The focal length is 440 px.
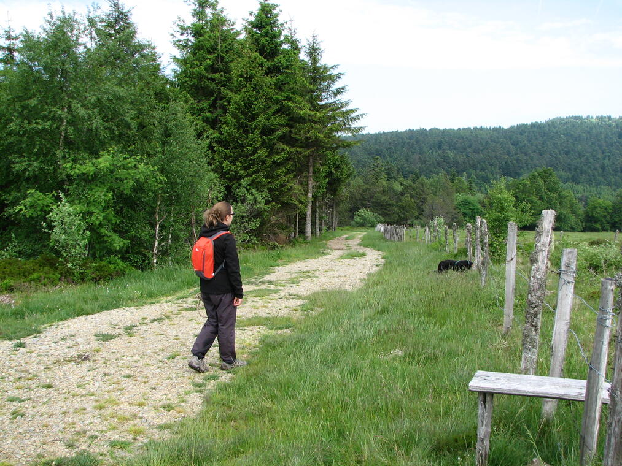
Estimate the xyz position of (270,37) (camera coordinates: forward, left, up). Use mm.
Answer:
(25531, 2362, 11432)

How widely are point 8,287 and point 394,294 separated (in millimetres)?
9144

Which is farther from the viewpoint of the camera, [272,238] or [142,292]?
[272,238]

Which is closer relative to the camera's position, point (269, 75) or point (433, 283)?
point (433, 283)

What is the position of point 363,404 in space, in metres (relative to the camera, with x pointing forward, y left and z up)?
(4.11, -0.49, -1.61)

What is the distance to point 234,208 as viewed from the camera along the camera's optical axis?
19547 mm

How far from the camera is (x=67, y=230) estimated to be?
39.2ft

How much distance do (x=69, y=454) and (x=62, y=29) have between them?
1402 cm

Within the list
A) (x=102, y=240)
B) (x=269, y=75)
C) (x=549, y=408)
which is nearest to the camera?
(x=549, y=408)

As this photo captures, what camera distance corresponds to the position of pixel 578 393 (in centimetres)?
302

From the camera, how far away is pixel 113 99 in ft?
49.1

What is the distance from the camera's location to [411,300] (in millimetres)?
8539

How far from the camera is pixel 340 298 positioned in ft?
31.8

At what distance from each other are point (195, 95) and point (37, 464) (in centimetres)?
2326

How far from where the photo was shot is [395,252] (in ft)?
73.5

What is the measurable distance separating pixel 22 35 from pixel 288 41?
52.2 ft

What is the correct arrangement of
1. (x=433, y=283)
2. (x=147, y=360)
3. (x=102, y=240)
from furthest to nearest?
(x=102, y=240)
(x=433, y=283)
(x=147, y=360)

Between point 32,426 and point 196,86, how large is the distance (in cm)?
2261

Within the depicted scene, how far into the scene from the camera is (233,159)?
2206 cm

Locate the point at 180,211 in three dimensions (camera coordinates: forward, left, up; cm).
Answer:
(1566, 468, 78)

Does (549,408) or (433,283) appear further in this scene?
(433,283)

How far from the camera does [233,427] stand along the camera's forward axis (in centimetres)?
407

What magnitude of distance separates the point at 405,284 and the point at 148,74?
14842mm
